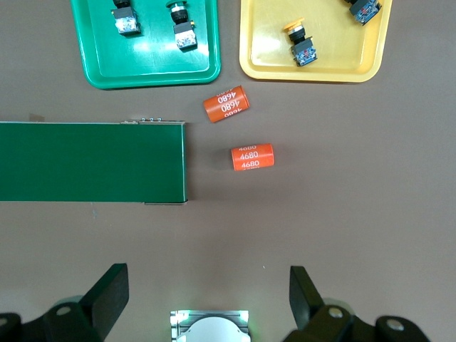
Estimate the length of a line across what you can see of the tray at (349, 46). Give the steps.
Real size ≈ 26.6 cm
Edge pixels: (240, 40), (384, 40)
Size in the image = 384 − 240 = 144 px
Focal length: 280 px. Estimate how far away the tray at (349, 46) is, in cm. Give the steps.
Depth = focal length × real size ÷ size in the image = 280 × 26.6 ÷ 144 = 51.7 cm
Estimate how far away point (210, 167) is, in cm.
58.9
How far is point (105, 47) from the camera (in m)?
0.516
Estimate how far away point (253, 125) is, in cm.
56.7
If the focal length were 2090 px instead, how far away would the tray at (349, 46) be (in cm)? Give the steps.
Depth = focal length × real size ÷ size in the image = 2090 × 26.6 ÷ 144 = 386.1 cm
